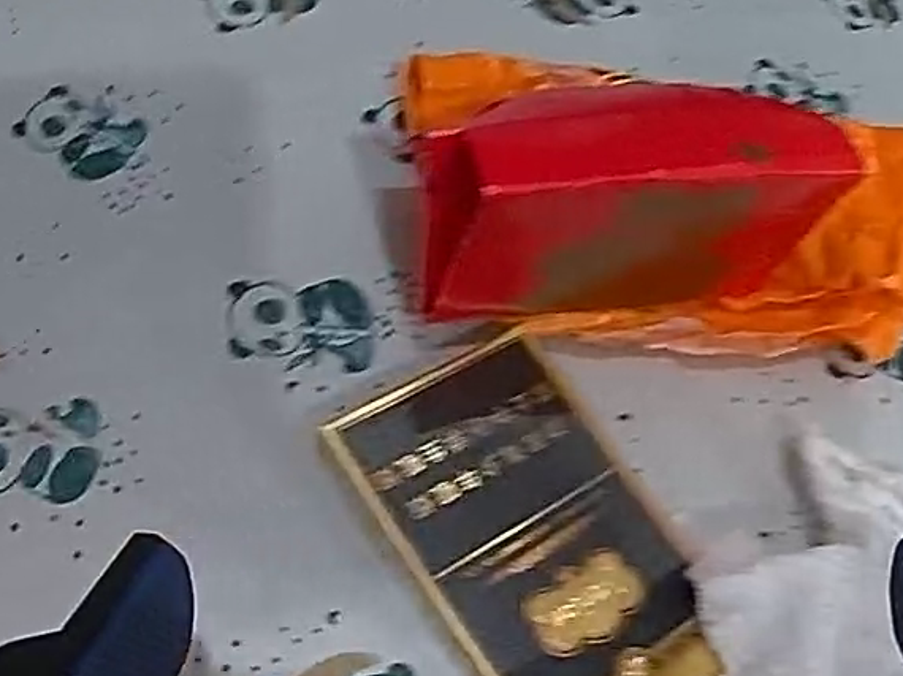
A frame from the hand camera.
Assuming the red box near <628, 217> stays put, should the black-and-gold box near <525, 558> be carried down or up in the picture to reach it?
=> up
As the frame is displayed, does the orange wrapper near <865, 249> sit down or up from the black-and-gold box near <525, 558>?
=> up
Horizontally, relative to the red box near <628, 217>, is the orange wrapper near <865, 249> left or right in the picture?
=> right
